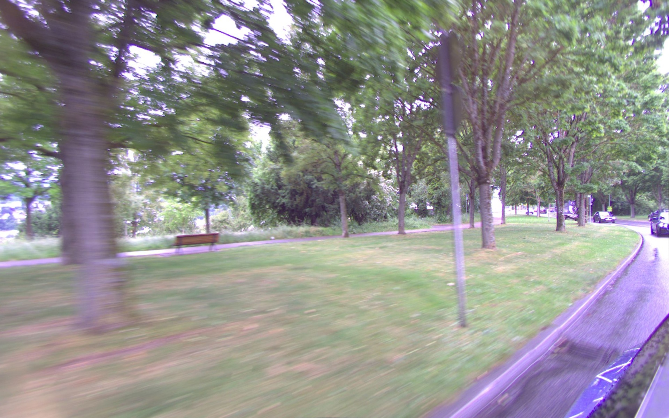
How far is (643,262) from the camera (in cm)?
1002

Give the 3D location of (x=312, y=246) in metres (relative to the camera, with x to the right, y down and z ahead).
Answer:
(-0.69, 1.53, 13.32)

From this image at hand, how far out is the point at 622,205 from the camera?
67.8 metres

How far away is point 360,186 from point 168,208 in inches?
724

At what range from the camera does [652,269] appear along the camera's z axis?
8780 mm

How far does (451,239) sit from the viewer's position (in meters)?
14.4

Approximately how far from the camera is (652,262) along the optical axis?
9.90m

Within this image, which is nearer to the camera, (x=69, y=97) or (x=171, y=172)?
(x=69, y=97)

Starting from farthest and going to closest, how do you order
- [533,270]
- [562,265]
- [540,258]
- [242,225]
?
1. [242,225]
2. [540,258]
3. [562,265]
4. [533,270]

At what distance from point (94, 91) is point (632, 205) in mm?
88847

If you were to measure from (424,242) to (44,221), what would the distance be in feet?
110

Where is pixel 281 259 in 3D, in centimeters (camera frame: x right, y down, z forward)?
(-120, 130, 855)

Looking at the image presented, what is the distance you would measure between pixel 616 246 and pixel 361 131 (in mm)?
10203

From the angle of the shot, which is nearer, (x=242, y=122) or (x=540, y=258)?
(x=242, y=122)

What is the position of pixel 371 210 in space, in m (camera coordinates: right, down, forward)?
(3.68, 0.43, 30.75)

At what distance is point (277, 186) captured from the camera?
29282mm

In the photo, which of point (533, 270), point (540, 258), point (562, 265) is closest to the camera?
point (533, 270)

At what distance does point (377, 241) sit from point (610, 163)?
22.8 metres

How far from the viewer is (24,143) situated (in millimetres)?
4156

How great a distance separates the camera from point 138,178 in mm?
13768

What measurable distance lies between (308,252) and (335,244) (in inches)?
136

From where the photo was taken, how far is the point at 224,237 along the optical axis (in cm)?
1915
